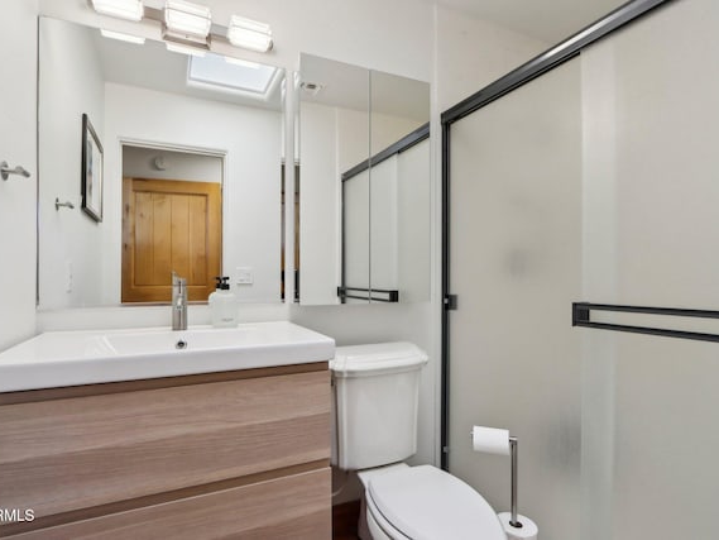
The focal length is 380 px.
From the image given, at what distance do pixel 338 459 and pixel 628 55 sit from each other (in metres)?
1.54

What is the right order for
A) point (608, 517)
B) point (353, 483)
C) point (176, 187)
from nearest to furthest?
1. point (608, 517)
2. point (176, 187)
3. point (353, 483)

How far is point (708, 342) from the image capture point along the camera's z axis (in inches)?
36.7

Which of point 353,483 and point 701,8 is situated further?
point 353,483

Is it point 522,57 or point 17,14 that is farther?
point 522,57

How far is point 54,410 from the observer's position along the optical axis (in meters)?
0.76

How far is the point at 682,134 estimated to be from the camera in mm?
970

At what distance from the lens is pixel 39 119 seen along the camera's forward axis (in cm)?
115

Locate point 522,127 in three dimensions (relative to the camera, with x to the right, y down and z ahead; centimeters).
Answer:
(60, -53, 144)

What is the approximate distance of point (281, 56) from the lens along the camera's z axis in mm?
1510

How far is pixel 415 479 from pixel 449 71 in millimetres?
1761

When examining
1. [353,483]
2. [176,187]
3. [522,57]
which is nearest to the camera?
[176,187]

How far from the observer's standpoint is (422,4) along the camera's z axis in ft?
5.85

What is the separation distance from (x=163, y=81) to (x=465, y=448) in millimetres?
1889

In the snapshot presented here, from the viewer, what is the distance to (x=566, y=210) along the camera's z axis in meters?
1.27

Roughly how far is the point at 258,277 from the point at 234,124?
0.60 metres

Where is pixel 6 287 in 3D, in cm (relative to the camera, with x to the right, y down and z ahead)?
(-89, 4, 94)

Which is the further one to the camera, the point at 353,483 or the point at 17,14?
the point at 353,483

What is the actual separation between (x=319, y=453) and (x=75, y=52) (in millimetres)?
1467

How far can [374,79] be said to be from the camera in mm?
1665

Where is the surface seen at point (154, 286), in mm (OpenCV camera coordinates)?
(-726, 58, 1333)

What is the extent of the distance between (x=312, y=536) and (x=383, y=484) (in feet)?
0.99

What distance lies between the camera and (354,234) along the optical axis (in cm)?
163
